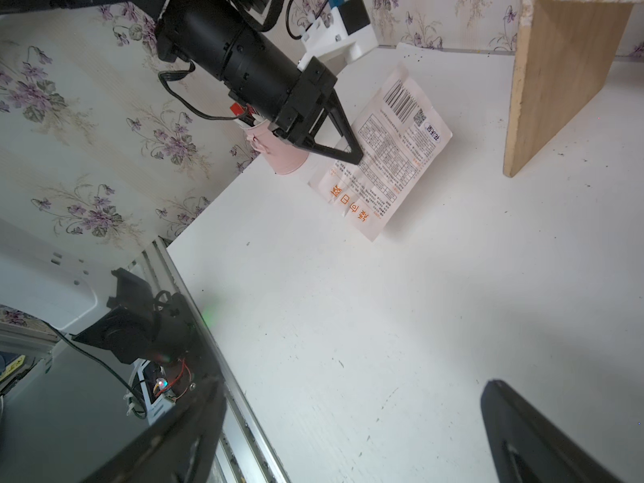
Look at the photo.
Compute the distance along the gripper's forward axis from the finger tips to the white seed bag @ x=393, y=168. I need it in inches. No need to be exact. 11
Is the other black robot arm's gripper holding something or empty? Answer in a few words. Holding a printed packet
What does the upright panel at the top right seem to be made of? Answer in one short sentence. It seems to be made of wood.
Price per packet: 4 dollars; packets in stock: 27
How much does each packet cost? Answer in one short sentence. Each packet costs 4 dollars.
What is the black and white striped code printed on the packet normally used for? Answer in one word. Scanning
